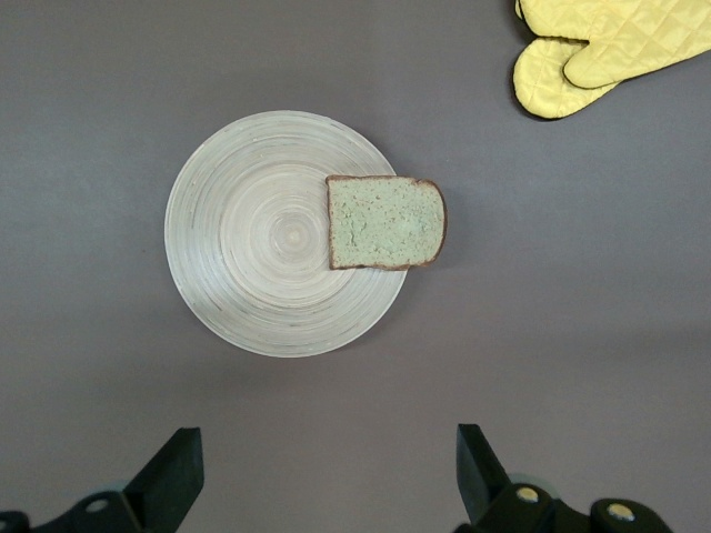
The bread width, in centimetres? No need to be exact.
approx. 14 cm

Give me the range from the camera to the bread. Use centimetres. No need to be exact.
approx. 51 cm

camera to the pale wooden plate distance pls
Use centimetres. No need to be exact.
approx. 55 cm

